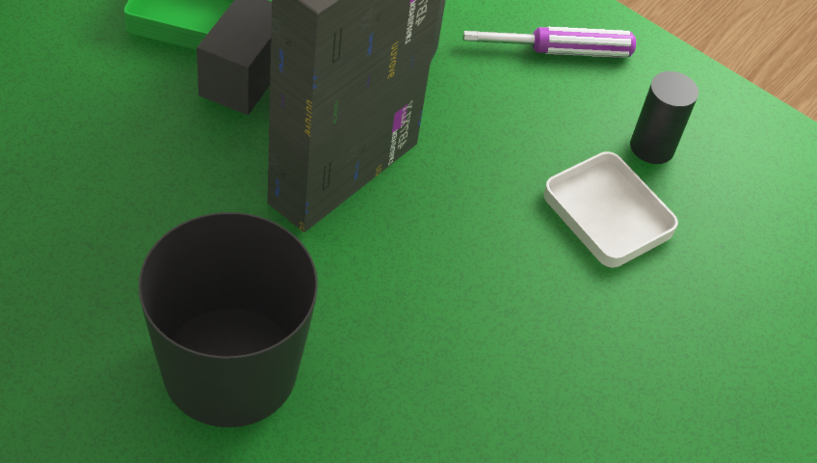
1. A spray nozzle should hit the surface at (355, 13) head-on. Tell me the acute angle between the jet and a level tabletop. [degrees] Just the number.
0
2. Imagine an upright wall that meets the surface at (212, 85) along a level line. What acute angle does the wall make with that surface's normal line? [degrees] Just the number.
90
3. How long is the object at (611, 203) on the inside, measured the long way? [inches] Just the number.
2.9
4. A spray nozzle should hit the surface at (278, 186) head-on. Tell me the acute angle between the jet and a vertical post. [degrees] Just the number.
90
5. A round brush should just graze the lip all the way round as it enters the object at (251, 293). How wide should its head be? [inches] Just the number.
3.7
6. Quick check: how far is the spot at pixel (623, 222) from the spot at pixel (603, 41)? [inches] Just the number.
6.1
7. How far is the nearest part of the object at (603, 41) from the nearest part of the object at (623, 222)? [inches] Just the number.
3.8
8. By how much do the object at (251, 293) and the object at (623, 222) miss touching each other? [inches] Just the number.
8.0
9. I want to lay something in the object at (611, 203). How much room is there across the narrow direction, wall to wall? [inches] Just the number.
2.3
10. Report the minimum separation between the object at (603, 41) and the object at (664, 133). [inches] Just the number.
2.6
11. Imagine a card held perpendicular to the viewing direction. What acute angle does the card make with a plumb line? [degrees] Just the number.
52
